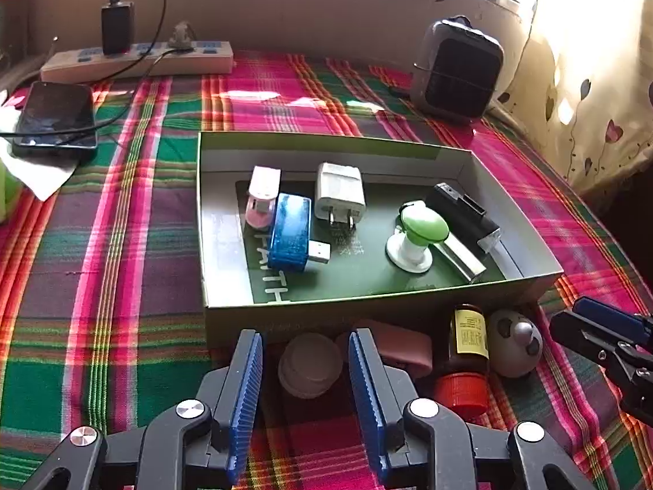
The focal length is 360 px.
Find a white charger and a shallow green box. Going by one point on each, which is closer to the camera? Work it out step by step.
White charger: at (339, 196), depth ≈ 23.7 cm
Shallow green box: at (361, 314), depth ≈ 17.0 cm
Comparison: 17.0 < 23.7
Closer to the camera: shallow green box
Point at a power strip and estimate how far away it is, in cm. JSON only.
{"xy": [141, 62], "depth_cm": 36.6}
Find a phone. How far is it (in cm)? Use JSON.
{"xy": [55, 120], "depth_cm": 24.8}
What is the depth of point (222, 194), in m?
0.245
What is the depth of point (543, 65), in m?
0.534
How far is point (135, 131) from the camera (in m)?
0.285
